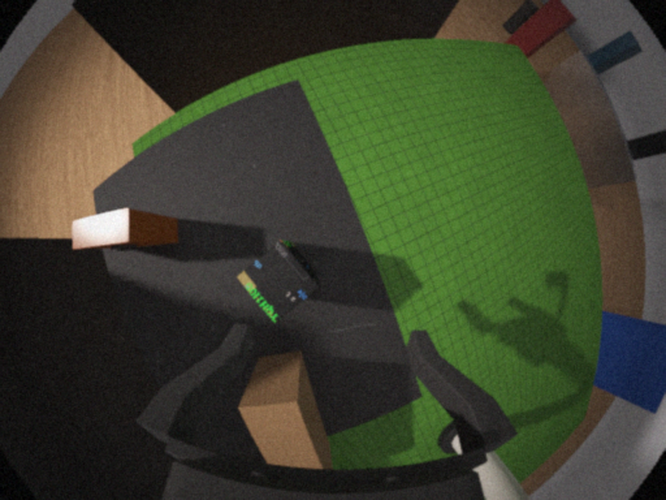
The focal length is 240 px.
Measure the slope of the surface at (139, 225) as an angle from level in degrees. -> 90
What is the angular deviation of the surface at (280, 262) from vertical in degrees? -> 90
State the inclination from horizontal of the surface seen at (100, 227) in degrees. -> 0
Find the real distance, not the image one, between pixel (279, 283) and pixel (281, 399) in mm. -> 105
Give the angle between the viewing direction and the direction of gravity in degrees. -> 6
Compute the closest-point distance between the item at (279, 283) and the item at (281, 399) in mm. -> 72
